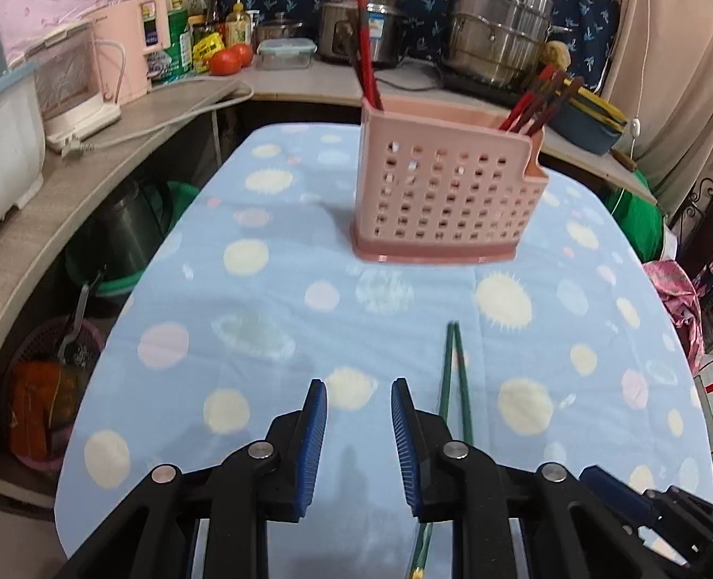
what depth is the worktop at [262, 298] at
[a] 10.9 in
[b] 5.0 in
[a]
The pink caddy at [443, 197] is how far from the camera?
[a] 6.0 in
[b] 10.5 in
[b]
So how far away from us is the surface at [228, 331] in this picture?
[a] 5.0 in
[b] 9.9 in
[b]
Guess how far the surface at [488, 515] is from the lens.
[a] 2.0 in
[b] 0.9 in
[a]
depth check: the surface at [308, 43] vs the surface at [604, 171], which is farther
[a] the surface at [604, 171]
[b] the surface at [308, 43]
[b]
Tell me how far it is between the pink caddy at [443, 197] and the worktop at [262, 298].
[a] 14.7 in
[b] 7.0 in
[b]
Can you estimate how far the surface at [606, 101] is from the surface at [308, 43]?
[a] 39.7 in
[b] 9.2 in
[c] 19.1 in
[a]
